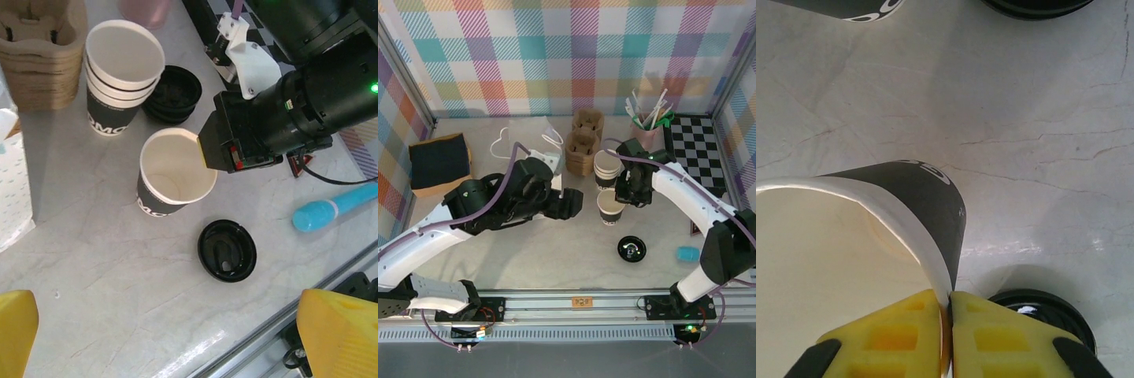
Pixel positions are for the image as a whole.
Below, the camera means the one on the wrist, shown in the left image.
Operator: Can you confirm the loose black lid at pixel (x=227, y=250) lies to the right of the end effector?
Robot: yes
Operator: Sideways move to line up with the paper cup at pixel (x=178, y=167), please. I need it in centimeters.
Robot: 1.6 centimeters to the right to line up with the paper cup at pixel (x=178, y=167).
